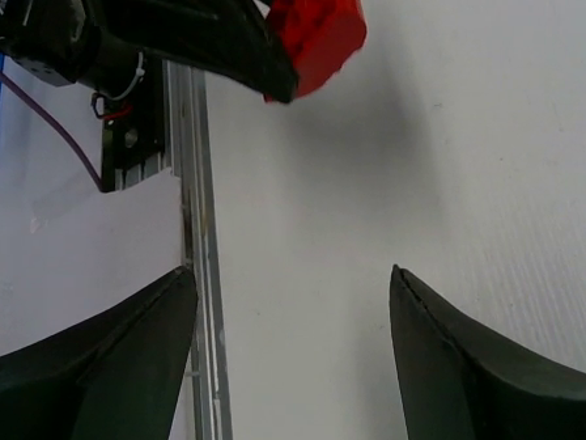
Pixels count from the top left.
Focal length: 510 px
Does the red studded plastic brick at pixel [315, 15] lie closer than 200 millimeters to the tips of the claw? Reply YES or NO.
YES.

